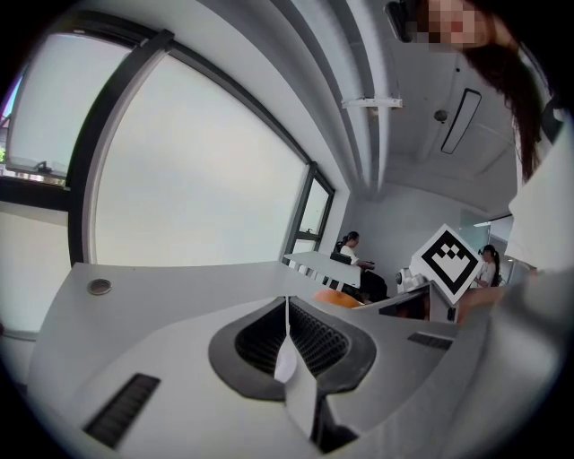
**I'm wondering how far the surface at (326, 196) is from the surface at (191, 270).**
About 204.0 cm apart.

**What's the z-distance of the surface at (312, 255) from the camera?**
The camera is 138.3 cm from the surface at (312, 255).

**Who is nearer to the camera, the surface at (191, 270) or the surface at (273, 183)?**
The surface at (191, 270), by the look of it.

**I want to know how far the surface at (326, 196) is from the camera.**
Roughly 207.1 cm.

**Which has the larger depth value, the surface at (298, 243) or the surface at (303, 142)?**
The surface at (298, 243), I'd say.

